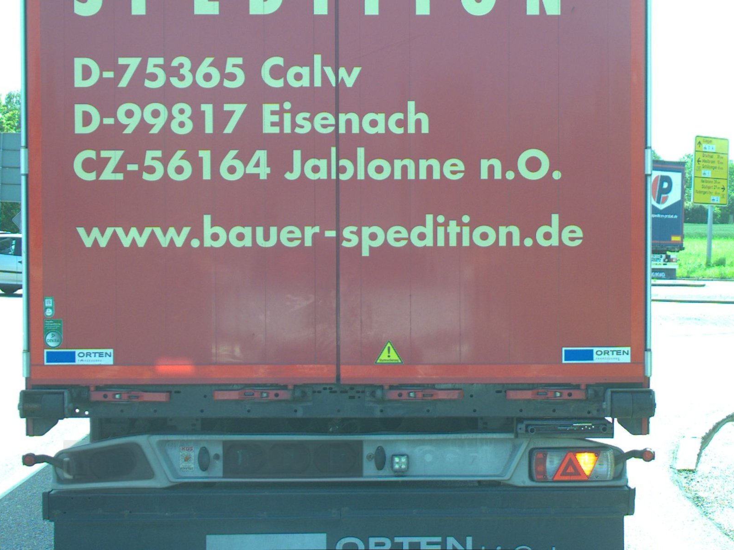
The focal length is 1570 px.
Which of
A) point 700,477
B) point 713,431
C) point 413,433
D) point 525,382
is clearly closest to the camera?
point 525,382

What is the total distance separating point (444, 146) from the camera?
21.0 ft

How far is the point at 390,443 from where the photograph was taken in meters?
8.46

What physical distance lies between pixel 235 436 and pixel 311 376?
176 centimetres

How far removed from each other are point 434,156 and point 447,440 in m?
2.60

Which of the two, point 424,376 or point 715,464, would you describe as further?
point 715,464

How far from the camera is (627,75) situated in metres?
6.28

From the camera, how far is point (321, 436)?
852cm

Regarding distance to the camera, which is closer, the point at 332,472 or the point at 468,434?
the point at 332,472

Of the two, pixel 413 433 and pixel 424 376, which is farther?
pixel 413 433

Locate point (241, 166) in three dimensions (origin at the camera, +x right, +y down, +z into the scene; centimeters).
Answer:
(-51, -44, 642)

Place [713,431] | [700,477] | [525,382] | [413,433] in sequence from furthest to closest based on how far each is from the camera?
[713,431] > [700,477] > [413,433] > [525,382]

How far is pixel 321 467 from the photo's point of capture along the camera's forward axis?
21.4ft

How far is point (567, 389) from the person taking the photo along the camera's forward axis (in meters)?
6.34

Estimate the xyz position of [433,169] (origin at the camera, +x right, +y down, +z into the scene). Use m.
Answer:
(0.27, -0.42, 6.32)

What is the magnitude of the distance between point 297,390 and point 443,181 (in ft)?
3.44

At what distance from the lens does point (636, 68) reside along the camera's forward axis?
242 inches

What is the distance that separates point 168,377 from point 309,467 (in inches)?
27.9

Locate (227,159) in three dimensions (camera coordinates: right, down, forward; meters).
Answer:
(-0.56, -0.46, 6.34)

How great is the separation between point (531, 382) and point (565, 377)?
0.14m

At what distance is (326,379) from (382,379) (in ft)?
0.74

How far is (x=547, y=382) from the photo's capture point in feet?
20.7

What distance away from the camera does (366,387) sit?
6308 millimetres
